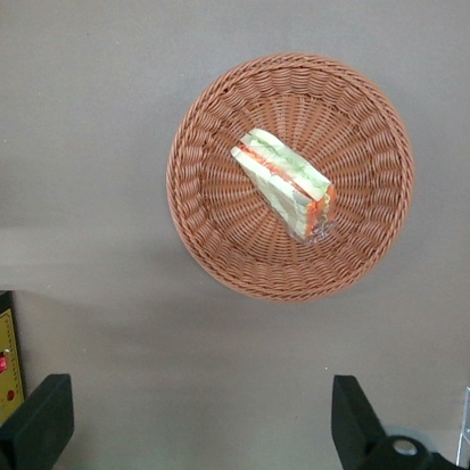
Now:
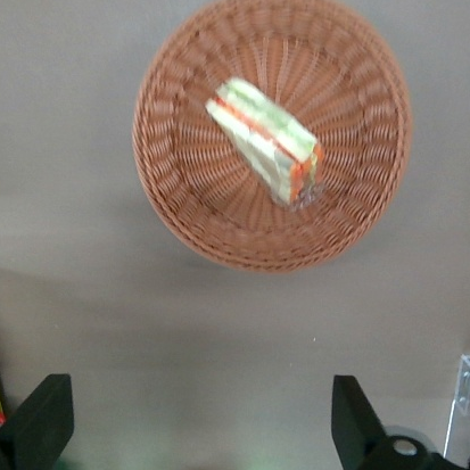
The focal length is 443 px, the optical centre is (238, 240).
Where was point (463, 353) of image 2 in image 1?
[469, 385]
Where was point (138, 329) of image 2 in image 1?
[160, 354]
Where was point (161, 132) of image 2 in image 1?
[190, 174]
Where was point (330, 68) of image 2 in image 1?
[340, 122]
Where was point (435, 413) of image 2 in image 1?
[443, 445]
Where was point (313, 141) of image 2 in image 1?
[327, 182]
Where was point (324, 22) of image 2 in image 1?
[336, 82]
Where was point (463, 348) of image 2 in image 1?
[469, 381]
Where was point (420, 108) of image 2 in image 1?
[422, 156]
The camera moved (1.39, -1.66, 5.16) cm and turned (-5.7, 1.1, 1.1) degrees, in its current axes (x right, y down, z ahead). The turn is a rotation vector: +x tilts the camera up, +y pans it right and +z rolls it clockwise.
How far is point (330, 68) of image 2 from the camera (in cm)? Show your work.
Same point in image 1: (340, 122)
Lens distortion: small
Without the rotation = (340, 122) rotated by (5.7, -1.1, -1.1) degrees = (331, 72)
Shift in y = 72 - 68 = 4 px, too small to triangulate
Depth: about 48.4 cm
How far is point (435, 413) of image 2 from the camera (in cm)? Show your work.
Same point in image 1: (443, 445)
Lens distortion: small
Without the rotation = (443, 445) rotated by (5.7, -1.1, -1.1) degrees = (428, 389)
Shift in y = 389 - 413 = -24 px
Pixels from centre = 389 - 240 = 149 px
Depth = (focal length * move down - pixels from centre * move ahead) / shift = (443 * (-1.66) - 149 * 5.16) / (-24) = (-735.38 - 768.84) / (-24) = -1504.22 / (-24) = 62.7 cm
